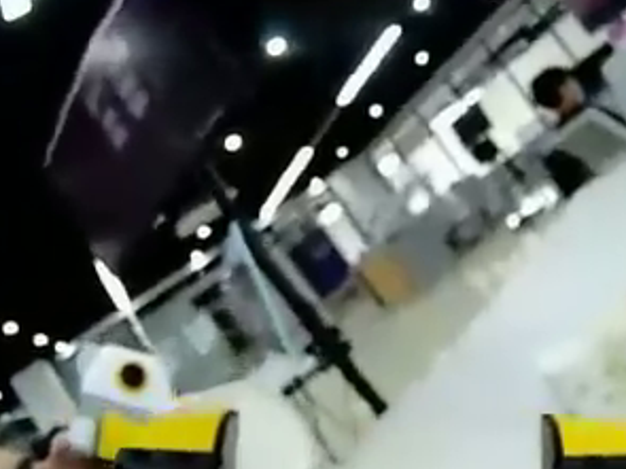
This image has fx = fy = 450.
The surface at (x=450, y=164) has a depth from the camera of 197.3 in.
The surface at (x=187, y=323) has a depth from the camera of 223.6 in.
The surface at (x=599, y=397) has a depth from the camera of 11.5 in.
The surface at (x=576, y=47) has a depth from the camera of 170.3 in.
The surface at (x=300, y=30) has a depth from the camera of 141.3 in.
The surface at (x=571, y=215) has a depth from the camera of 37.6 in.
